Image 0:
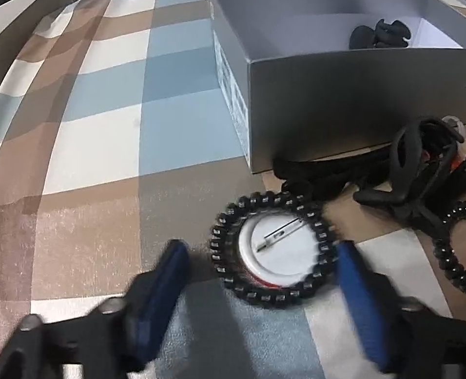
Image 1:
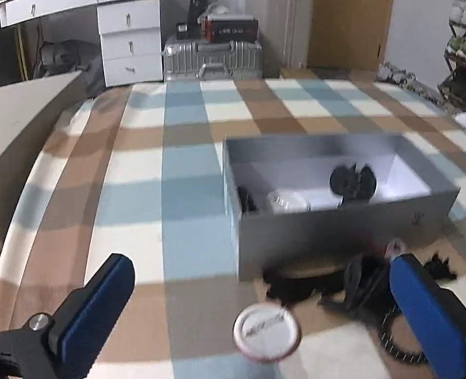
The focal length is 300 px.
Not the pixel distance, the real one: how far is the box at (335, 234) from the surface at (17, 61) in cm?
About 202.8 centimeters apart.
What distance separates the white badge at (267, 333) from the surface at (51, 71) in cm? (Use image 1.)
It's about 190.5 centimeters.
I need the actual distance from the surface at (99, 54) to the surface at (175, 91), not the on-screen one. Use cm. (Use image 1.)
Close to 148.7 centimeters.
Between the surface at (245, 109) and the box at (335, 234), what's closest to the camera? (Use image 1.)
It looks like the box at (335, 234) is nearer.
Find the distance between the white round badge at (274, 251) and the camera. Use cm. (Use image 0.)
12.6 centimeters from the camera.
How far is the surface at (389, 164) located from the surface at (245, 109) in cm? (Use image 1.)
I'd say 24.0 centimeters.
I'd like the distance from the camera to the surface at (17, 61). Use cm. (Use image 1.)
Approximately 138.1 centimeters.
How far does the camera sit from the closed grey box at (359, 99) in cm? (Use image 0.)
The depth is 12.3 centimeters.
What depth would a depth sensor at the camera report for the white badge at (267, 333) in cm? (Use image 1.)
The camera is 17.6 centimeters from the white badge at (267, 333).
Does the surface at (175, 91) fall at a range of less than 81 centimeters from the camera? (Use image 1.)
Yes.
